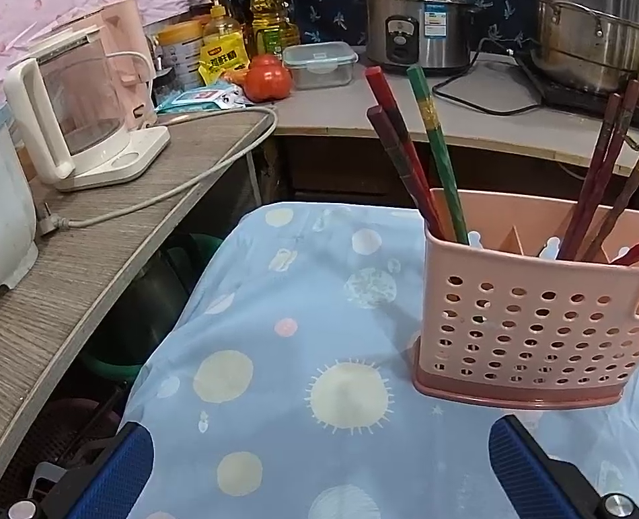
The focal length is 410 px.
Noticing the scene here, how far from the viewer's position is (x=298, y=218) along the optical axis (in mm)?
487

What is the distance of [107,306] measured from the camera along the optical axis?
1.133 ft

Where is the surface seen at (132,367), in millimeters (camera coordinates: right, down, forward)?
(-277, 155, 553)

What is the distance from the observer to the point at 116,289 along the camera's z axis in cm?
35.7

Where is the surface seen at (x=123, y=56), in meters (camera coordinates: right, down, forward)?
(-0.304, -0.327, 0.544)

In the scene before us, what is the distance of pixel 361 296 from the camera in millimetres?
390

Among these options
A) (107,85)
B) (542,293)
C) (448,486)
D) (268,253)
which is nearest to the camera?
(542,293)

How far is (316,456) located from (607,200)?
2.416ft

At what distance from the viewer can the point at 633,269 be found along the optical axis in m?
0.182

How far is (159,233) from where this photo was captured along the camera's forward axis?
0.415 meters

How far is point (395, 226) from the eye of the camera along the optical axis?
1.440 feet

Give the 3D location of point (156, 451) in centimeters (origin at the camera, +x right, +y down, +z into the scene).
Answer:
(-12.8, 14.7, 28.0)

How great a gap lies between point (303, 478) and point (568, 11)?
2.761 ft

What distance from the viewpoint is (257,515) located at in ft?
0.783

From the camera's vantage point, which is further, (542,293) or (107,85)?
(107,85)

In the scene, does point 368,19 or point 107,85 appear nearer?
point 107,85

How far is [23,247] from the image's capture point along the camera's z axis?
14.48 inches

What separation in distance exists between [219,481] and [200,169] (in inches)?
14.77

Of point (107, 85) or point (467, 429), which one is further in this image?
point (107, 85)

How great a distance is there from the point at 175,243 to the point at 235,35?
17.97 inches

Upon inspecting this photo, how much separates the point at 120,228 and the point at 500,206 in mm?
378

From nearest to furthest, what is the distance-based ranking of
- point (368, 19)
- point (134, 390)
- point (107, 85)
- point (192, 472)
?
1. point (192, 472)
2. point (134, 390)
3. point (107, 85)
4. point (368, 19)

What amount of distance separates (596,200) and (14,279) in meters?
0.534
